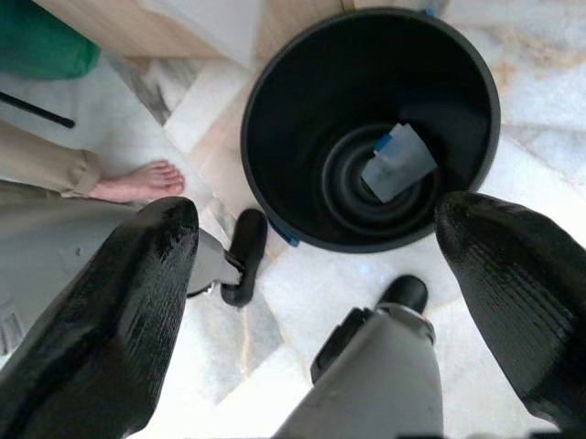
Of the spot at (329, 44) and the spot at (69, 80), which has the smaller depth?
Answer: spot at (329, 44)
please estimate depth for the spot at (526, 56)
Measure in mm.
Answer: 595
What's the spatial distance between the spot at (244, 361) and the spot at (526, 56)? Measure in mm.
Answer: 728
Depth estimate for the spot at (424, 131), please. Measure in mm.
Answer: 608
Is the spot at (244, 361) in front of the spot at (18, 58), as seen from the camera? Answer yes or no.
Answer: yes
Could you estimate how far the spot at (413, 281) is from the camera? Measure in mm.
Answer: 624
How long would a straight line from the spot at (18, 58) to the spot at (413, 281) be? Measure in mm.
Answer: 1017
